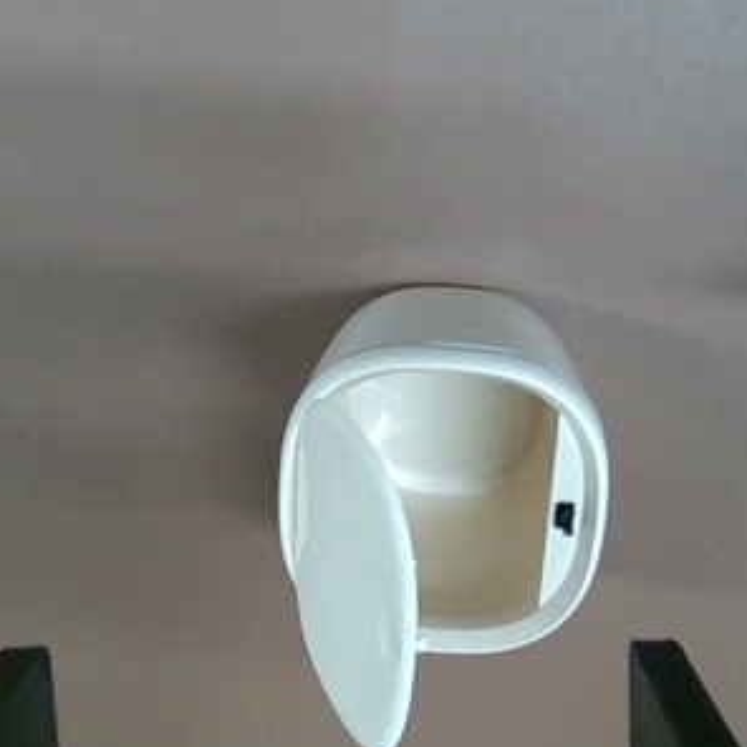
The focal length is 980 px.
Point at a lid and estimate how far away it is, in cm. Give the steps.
Position in the image: (354, 564)
Edges: (357, 427), (357, 740)
Size in pixels = 740 - 427 = 313 px
Actual size: about 11.3 cm
Distance from the camera = focal length * actual size / size in pixels = 980 * 11.3 / 313 = 35.4 cm
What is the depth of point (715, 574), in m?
0.541
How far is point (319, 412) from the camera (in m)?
0.382
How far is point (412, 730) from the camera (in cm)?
58.0
